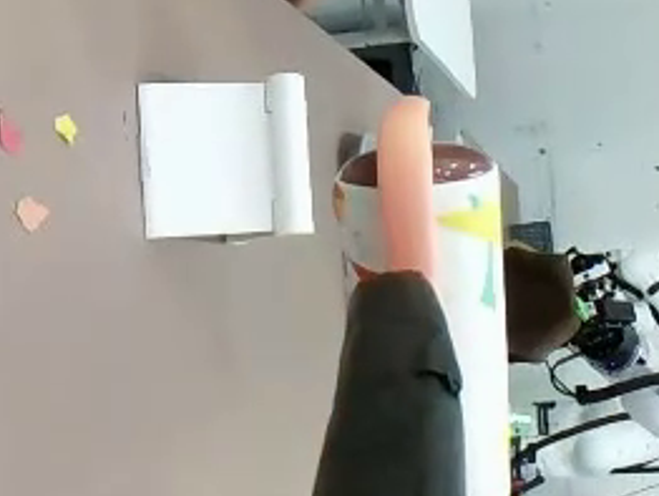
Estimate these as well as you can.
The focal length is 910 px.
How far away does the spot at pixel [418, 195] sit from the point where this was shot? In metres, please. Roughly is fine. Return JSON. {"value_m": 0.18}
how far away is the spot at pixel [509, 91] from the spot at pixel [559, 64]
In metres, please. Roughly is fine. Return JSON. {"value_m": 0.27}
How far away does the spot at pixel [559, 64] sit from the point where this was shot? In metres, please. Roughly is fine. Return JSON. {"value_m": 4.09}
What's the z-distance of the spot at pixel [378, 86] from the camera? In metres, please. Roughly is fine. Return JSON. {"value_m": 1.20}
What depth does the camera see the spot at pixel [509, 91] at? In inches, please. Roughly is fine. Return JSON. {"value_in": 165}
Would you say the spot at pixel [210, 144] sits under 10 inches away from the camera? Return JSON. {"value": false}
